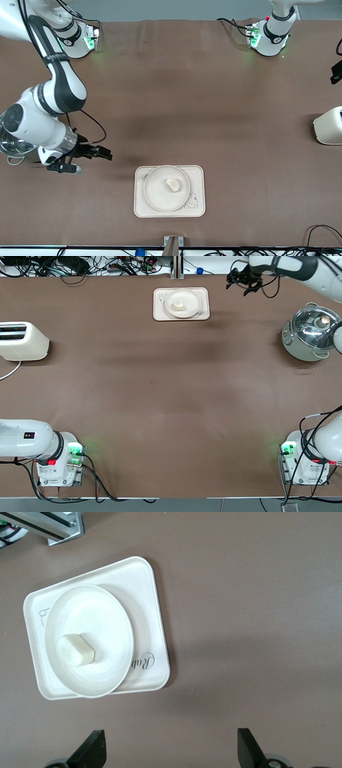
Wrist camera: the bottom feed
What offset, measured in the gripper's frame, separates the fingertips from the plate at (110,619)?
left: 12.2cm, up: 9.0cm, forward: 24.9cm

